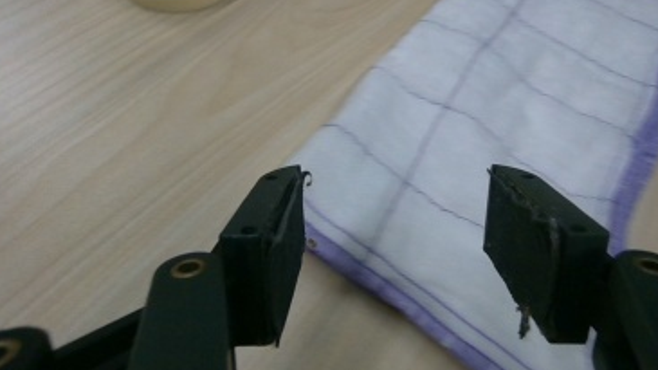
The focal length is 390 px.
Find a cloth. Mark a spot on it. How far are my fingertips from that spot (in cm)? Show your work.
Where the fingertips would meet: pixel (399, 192), depth: about 11.4 cm
Cloth: pixel (527, 80), depth: about 21.1 cm
Ahead = object depth - fingertip depth = 21.1 - 11.4 = 9.7 cm
Right of the fingertips: about 7.7 cm
Down from the fingertips: about -5.4 cm
Straight-line distance = sqrt(ahead^2 + right^2 + down^2) = sqrt(9.7^2 + 7.7^2 + (-5.4)^2) = 13.5 cm
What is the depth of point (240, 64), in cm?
19.8
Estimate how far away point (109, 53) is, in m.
0.194
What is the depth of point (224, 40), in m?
0.205
